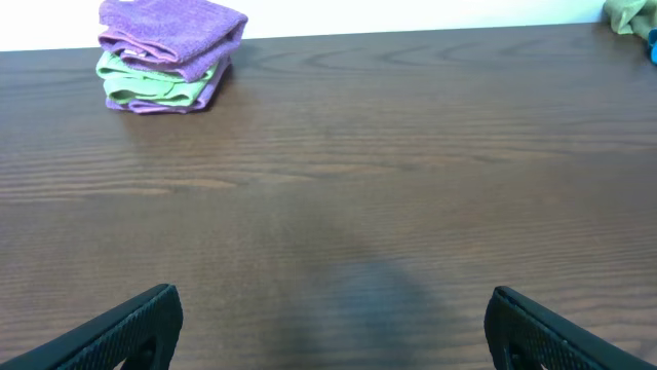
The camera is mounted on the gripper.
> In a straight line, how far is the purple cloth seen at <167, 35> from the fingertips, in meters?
0.380 meters from the fingertips.
